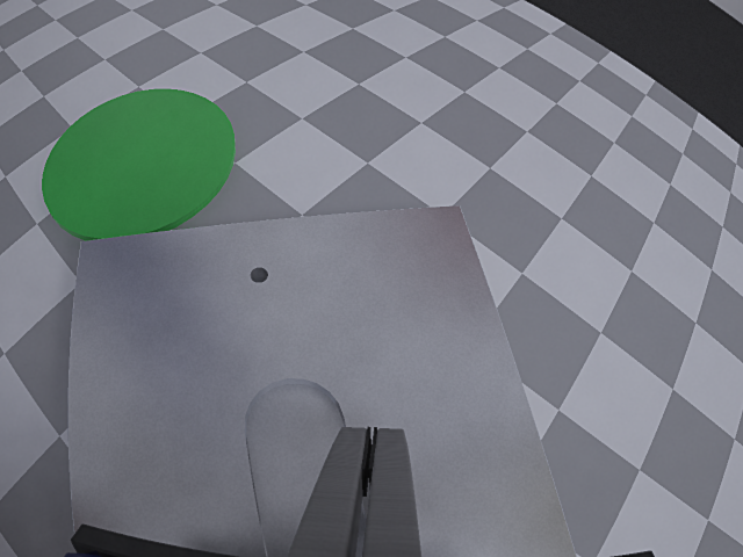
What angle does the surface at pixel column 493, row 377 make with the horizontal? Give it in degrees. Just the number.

0

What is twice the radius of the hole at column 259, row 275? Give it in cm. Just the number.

0.6

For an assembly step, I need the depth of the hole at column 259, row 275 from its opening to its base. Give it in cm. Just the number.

0.7

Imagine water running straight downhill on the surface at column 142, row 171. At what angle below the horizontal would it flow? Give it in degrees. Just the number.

0

